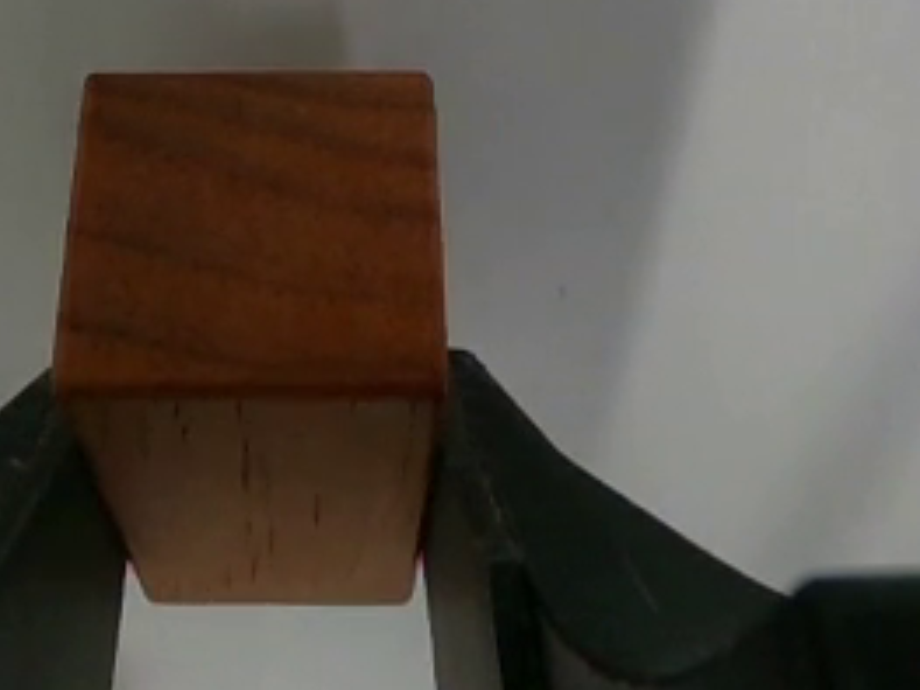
The real-world width of the reddish-brown wooden cube at pixel (246,373) is close to twenty-nine millimetres.
The z-distance from the camera to the reddish-brown wooden cube at pixel (246,373) is one hundred two millimetres.
